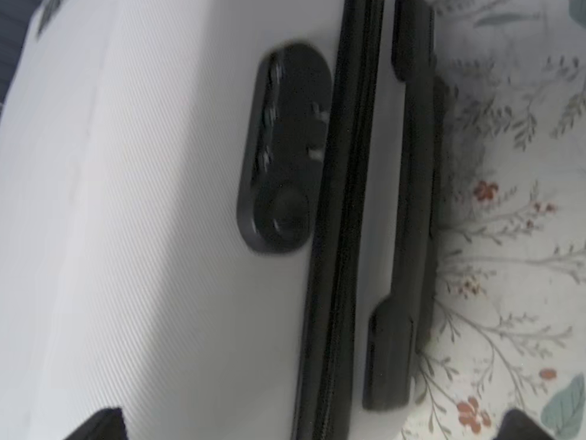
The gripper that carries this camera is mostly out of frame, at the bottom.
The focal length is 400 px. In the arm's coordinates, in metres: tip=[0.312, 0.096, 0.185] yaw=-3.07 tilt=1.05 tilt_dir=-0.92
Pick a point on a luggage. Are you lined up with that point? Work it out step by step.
Luggage: pixel (198, 262)
Spot straight below the gripper: (532, 390)
Gap right in the picture ≈ -0.050 m
Gap up in the picture ≈ 0.046 m
Picture right, in the arm's axes = (cos(yaw), sin(yaw)) = (cos(-3.07), sin(-3.07)) = (-0.997, -0.072)
Picture up, in the arm's axes = (-sin(yaw), cos(yaw)) = (0.072, -0.997)
Move = gap right × picture right + gap up × picture up = -0.050 × (-0.997, -0.072) + 0.046 × (0.072, -0.997) = (0.053, -0.042) m
New position = tip + move = (0.312, 0.096) + (0.053, -0.042) = (0.365, 0.054) m
Length of the move = √(0.053² + (-0.042)²) = 0.068 m
Lined up (within 0.02 m)? 0.068 ≥ 0.02, so no
